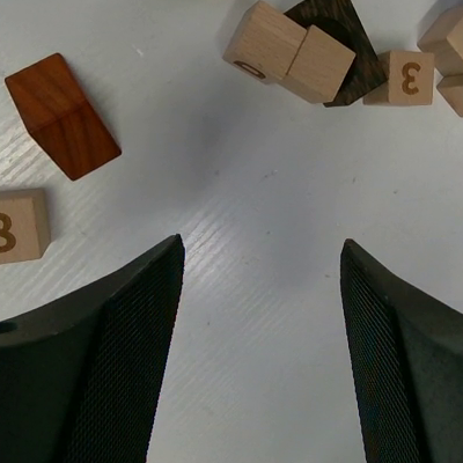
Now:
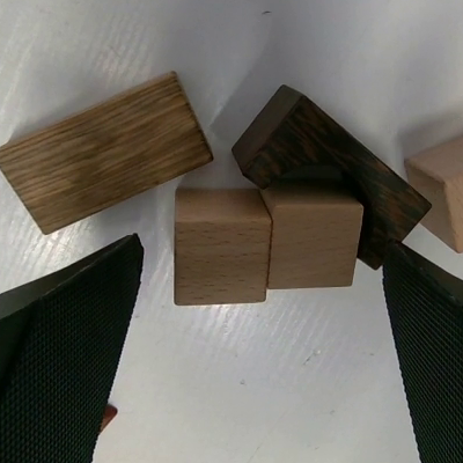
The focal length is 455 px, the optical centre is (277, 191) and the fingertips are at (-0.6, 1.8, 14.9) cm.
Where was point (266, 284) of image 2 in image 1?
[289, 68]
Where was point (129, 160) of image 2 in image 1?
out of view
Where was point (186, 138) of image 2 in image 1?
out of view
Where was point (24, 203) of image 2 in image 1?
out of view
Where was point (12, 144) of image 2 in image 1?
out of view
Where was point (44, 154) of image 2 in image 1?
out of view
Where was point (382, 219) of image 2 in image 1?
[360, 73]
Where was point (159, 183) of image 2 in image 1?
out of view
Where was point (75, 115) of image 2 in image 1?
out of view
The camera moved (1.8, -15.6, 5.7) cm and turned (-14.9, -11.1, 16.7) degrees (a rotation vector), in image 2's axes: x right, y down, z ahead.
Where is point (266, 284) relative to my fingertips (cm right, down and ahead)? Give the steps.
Same point in image 1: (289, 68)
Lens distortion: small
With the camera's turn undone = (289, 68) rotated by (14.9, 11.1, -16.7) degrees = (325, -86)
Shift in y = -86 − 284 = -370 px
Pixels from centre = -86 − 191 = -277 px
Depth = (focal length × move down − pixels from centre × move ahead) ÷ shift = (455 × (-15.6) − (-277) × 5.7) ÷ (-370) = (-7098 − (-1578.9)) ÷ (-370) = -5519.1 ÷ (-370) = 14.9 cm
Right of the camera = (x − centre x) × depth ÷ focal length = (266 − 277) × 14.9 ÷ 455 = -0.4 cm
Down from the camera = (y − centre y) × depth ÷ focal length = (284 − 191) × 14.9 ÷ 455 = 3.0 cm
Offset = (right, down, depth) − fingertips = (-0.4, 3.0, 14.9) − (-0.6, 1.8, 14.9) = (0.2, 1.2, 0.0) cm
If I closed now, would that point be between the fingertips? yes
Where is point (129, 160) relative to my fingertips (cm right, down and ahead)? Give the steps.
Same point in image 1: out of view, so can't triangulate
Depth by eye ≈ 14.0 cm
Right of the camera = (x − centre x) × depth ÷ focal length = (129 − 277) × 14.0 ÷ 455 = -4.6 cm
Down from the camera = (y − centre y) × depth ÷ focal length = (160 − 191) × 14.0 ÷ 455 = -1.0 cm
Offset = (right, down, depth) − fingertips = (-4.6, -1.0, 14.0) − (-0.6, 1.8, 14.9) = (-4.0, -2.8, -0.9) cm
If I closed now, would that point be between the fingertips? no
